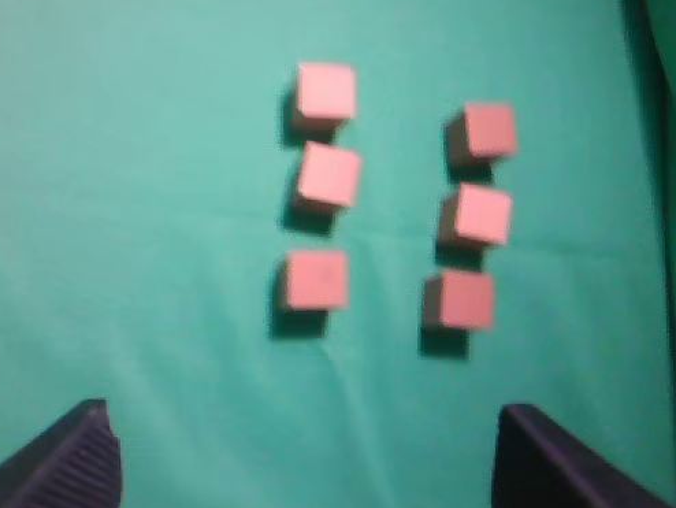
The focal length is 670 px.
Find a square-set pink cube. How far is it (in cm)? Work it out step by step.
Location: (314, 285)
Edges: (282, 280), (348, 280)
Size in pixels = 348 - 282 = 66 px
True size ≈ 3.4 cm
Distance from the camera = focal length · true size / size in pixels = 670 · 3.4 / 66 = 34.5 cm
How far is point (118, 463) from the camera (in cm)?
11.8
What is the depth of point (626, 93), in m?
0.446
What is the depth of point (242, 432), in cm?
34.9
